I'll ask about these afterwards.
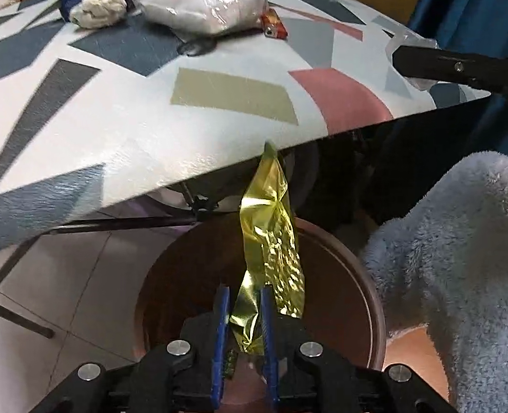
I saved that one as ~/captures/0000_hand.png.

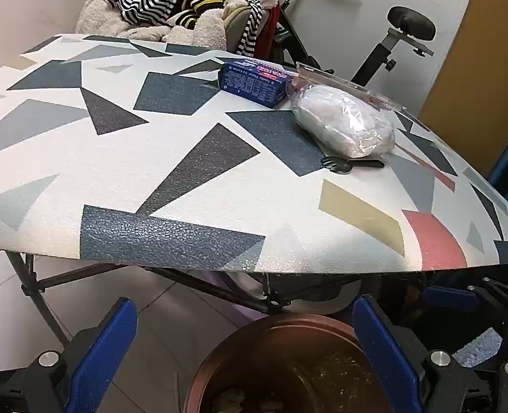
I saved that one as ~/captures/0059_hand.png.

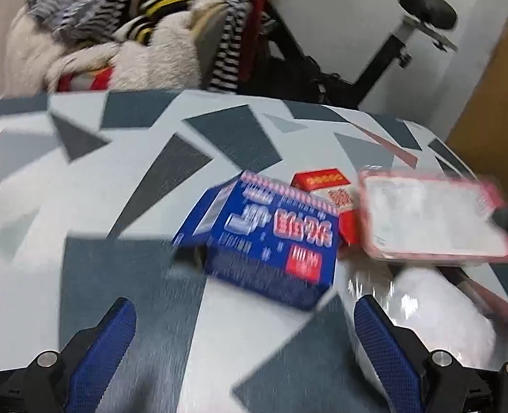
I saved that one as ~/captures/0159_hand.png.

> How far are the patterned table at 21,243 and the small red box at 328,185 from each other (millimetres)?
275
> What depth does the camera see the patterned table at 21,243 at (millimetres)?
175
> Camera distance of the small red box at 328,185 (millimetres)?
272
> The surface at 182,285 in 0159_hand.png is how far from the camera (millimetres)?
193
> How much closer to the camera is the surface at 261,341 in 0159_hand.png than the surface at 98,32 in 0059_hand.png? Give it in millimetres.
553
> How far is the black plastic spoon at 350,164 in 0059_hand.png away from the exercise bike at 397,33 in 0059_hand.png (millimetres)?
986
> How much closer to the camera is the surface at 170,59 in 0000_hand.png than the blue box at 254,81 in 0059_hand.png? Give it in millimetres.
152
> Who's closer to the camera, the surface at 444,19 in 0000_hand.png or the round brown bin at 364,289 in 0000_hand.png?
round brown bin at 364,289 in 0000_hand.png
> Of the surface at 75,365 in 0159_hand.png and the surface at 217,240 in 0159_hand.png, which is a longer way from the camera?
surface at 217,240 in 0159_hand.png
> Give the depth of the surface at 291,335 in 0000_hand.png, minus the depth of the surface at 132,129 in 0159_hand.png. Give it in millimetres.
-217
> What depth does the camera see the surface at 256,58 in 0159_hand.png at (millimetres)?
963
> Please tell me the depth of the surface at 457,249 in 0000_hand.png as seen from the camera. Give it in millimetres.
237
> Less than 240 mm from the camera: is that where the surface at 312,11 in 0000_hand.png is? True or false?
False
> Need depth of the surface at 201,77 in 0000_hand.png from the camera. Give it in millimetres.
202
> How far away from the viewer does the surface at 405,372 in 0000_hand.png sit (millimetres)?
64
